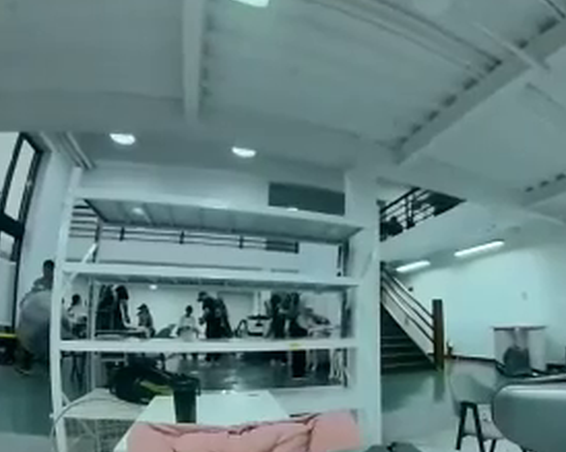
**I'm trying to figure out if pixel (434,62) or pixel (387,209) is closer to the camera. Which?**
pixel (434,62)

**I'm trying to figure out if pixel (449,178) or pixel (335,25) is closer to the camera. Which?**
pixel (335,25)

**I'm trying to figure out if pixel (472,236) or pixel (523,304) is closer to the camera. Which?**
pixel (523,304)

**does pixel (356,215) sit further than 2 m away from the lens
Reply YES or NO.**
YES

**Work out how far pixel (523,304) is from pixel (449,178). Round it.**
2.7 m

